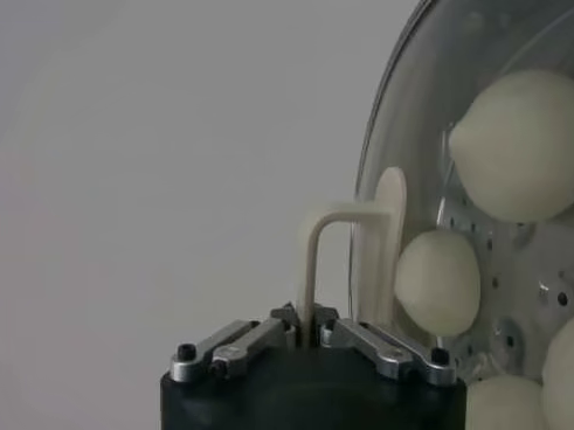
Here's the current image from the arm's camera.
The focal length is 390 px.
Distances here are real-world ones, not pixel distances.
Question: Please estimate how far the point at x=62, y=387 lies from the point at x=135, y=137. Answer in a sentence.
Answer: A straight line from the point at x=62, y=387 to the point at x=135, y=137 would be 359 millimetres long.

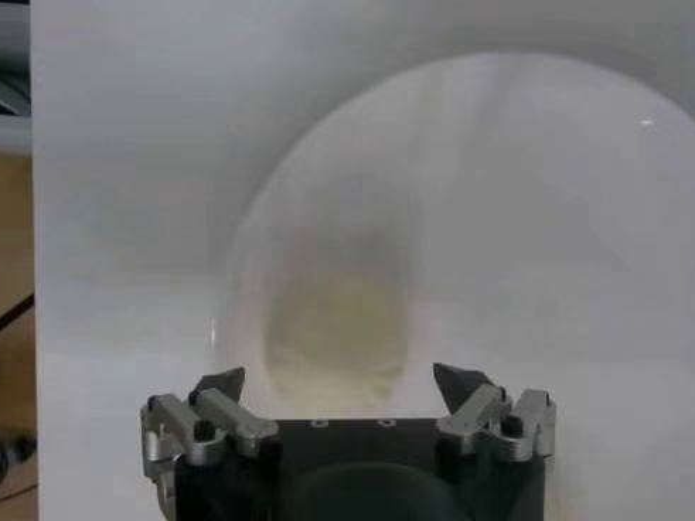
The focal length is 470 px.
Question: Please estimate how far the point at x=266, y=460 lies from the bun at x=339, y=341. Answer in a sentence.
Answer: A straight line from the point at x=266, y=460 to the bun at x=339, y=341 would be 125 millimetres long.

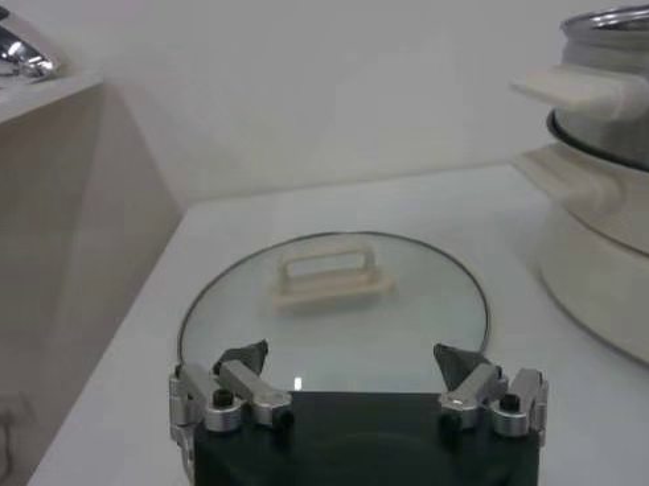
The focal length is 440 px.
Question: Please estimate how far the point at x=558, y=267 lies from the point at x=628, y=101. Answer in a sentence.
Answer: A straight line from the point at x=558, y=267 to the point at x=628, y=101 would be 163 millimetres long.

